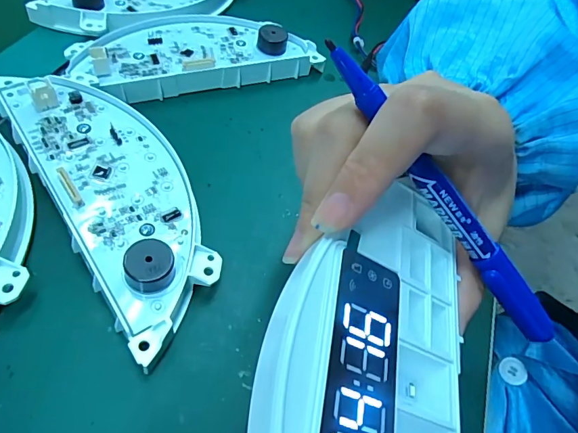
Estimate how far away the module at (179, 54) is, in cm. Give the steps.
Edges: (64, 74), (301, 37)
True size ≈ 17.1 cm
Size in pixels = sqrt((301 - 64)^2 + (74 - 37)^2) = 240 px
Focal length ≈ 430 px
Depth = focal length * true size / size in pixels = 430 * 17.1 / 240 = 30.6 cm
